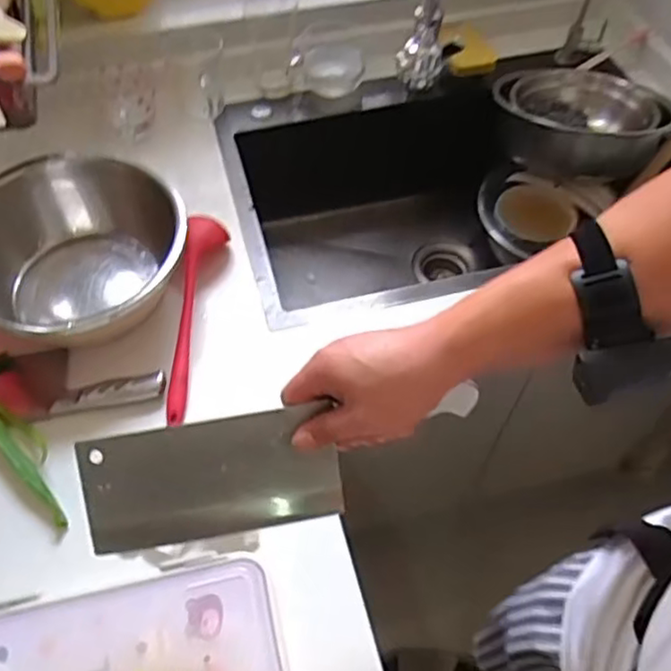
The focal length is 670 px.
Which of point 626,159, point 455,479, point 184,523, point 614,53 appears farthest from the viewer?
point 455,479

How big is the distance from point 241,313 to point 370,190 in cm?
46.2

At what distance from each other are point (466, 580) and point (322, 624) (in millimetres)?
1008

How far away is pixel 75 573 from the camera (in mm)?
639

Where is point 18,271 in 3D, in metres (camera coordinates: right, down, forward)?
(-0.388, -0.078, 0.803)

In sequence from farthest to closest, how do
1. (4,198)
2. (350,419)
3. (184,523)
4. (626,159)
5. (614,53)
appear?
(614,53) → (626,159) → (4,198) → (184,523) → (350,419)

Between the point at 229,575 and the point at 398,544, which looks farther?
the point at 398,544

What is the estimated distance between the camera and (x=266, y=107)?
107.9 centimetres

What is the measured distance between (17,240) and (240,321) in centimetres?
28.6

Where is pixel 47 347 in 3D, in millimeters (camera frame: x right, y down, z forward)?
(-338, 14, 777)

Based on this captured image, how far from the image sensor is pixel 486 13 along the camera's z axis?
119.4 cm

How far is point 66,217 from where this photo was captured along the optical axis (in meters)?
0.831

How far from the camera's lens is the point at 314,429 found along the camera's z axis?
51.3 cm

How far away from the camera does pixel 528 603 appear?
68.3 cm

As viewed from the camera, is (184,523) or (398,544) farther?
(398,544)

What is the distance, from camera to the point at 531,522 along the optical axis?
5.131ft

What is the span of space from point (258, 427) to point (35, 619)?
11.77 inches

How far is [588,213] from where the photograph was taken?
1.083 m

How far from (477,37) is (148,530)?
106.9 centimetres

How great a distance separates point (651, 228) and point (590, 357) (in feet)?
0.300

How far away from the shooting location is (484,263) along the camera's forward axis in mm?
1223

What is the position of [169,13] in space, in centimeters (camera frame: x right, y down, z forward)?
(-28.0, -54.4, 110.4)
